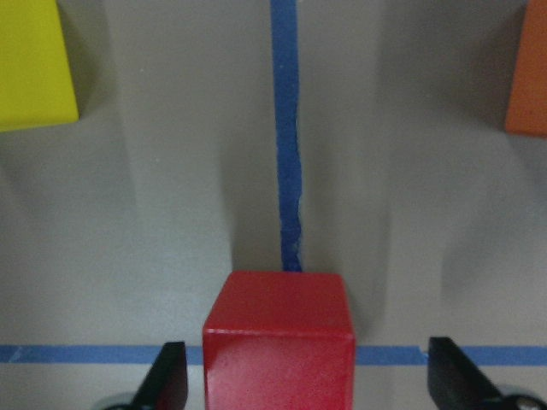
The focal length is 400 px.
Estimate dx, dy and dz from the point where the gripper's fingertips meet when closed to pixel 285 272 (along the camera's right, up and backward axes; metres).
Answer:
(-0.008, 0.028, -0.016)

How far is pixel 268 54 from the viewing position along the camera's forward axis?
158 millimetres

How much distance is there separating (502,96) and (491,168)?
28 millimetres

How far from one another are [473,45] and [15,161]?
0.196 m

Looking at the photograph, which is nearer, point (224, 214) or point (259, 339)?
point (259, 339)

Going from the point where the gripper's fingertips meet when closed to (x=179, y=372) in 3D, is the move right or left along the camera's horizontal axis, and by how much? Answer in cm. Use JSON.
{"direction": "left", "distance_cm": 4.4}

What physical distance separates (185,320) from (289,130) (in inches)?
3.98

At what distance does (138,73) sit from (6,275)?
118 mm

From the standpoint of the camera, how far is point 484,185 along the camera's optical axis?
0.528 feet

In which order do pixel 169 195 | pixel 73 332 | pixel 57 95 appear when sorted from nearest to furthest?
1. pixel 57 95
2. pixel 169 195
3. pixel 73 332

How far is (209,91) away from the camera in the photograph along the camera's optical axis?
6.43 inches

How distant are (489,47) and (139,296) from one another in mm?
182

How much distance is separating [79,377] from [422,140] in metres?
0.199

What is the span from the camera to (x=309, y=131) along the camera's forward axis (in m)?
0.163

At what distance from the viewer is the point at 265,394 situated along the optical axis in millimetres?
131

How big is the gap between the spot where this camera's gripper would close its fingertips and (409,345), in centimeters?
5.3

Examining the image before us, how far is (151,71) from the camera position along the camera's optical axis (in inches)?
6.44

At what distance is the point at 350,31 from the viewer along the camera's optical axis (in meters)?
0.153

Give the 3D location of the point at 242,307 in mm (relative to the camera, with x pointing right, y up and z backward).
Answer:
(-12, -36, -142)

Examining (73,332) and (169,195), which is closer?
(169,195)

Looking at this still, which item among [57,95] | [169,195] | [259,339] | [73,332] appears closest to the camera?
[259,339]

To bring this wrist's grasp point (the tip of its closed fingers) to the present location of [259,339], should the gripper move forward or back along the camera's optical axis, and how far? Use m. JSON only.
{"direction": "back", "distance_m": 0.033}

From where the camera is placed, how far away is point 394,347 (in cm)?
18.0

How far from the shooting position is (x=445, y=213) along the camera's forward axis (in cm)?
16.5

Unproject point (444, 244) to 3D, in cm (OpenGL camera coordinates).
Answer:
(7.2, -1.6, -16.8)

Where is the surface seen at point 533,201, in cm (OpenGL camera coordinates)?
(10.5, 0.2, -16.0)

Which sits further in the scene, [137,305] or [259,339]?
[137,305]
